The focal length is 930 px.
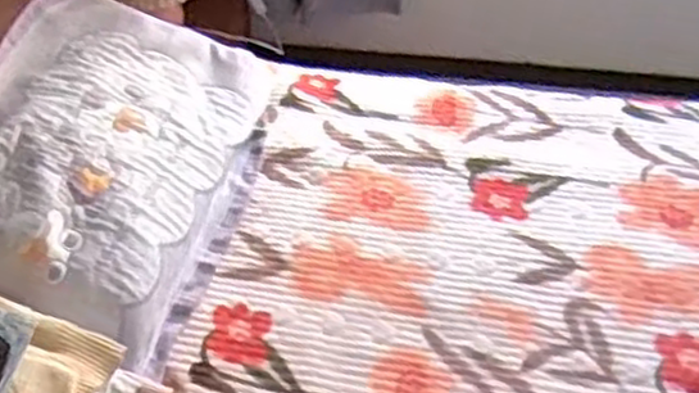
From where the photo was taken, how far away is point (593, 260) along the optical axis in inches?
55.22

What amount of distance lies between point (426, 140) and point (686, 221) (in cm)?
41.3

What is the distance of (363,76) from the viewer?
5.736ft

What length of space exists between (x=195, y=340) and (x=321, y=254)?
23.9 cm

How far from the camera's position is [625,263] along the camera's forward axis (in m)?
1.400

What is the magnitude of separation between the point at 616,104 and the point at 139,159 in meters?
0.835

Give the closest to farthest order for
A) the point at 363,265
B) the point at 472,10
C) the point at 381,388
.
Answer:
1. the point at 381,388
2. the point at 363,265
3. the point at 472,10

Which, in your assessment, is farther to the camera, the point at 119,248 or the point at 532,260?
the point at 532,260

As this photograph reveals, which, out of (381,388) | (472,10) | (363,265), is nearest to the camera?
(381,388)

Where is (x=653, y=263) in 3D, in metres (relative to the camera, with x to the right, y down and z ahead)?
(0.437, 0.096, 1.396)

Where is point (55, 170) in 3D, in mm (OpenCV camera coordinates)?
(-414, -37, 1274)

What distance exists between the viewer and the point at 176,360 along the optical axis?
123.7 cm

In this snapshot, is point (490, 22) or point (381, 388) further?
point (490, 22)

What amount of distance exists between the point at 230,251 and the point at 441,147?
40.3 cm

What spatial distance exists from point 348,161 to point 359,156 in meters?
0.024

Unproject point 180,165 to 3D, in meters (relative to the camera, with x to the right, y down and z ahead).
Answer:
(-0.255, -0.047, 1.380)

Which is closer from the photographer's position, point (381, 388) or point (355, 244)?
point (381, 388)

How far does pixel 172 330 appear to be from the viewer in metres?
1.264

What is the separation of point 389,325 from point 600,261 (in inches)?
13.39

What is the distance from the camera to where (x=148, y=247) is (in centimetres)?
127.6

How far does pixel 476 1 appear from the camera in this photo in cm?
208.7

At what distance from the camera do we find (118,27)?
5.081 feet

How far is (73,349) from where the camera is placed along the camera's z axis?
3.613ft
